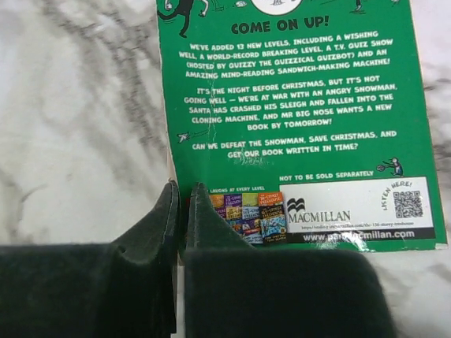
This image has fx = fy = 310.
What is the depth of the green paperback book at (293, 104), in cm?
15.5
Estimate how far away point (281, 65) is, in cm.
15.8
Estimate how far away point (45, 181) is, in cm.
18.8
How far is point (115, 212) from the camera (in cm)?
17.9
